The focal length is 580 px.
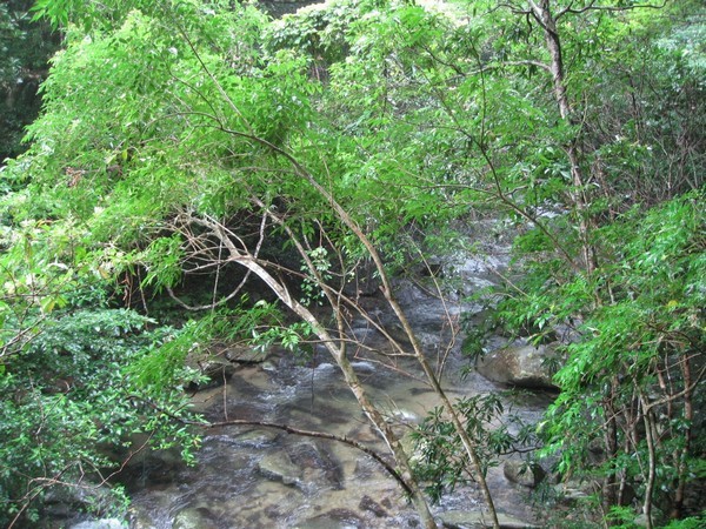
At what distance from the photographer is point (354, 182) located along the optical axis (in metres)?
3.13

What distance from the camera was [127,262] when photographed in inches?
125

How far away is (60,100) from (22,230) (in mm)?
2411

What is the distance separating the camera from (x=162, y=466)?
19.8ft

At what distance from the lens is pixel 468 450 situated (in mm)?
2949

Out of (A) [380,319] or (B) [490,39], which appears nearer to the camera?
(B) [490,39]

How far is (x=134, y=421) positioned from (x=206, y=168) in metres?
2.40

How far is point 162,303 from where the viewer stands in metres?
8.77

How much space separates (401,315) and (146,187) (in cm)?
150

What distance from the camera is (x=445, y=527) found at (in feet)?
16.3

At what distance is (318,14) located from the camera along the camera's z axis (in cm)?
924

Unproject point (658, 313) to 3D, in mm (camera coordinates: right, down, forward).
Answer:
(1099, 176, 2100)

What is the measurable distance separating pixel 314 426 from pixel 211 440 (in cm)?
121

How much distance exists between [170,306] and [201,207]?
617 centimetres

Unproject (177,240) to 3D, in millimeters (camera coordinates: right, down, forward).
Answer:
(-1051, -144, 3486)

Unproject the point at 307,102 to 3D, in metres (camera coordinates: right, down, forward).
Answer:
(-0.23, -0.82, 2.97)

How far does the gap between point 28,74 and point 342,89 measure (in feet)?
26.2

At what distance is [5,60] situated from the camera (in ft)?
31.4

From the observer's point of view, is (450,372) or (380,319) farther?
(380,319)

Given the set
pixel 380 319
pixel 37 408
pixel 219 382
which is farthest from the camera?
pixel 380 319

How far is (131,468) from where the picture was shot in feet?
19.5

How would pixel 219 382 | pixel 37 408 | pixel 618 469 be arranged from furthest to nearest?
pixel 219 382 > pixel 37 408 > pixel 618 469

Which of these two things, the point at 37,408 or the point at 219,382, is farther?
the point at 219,382
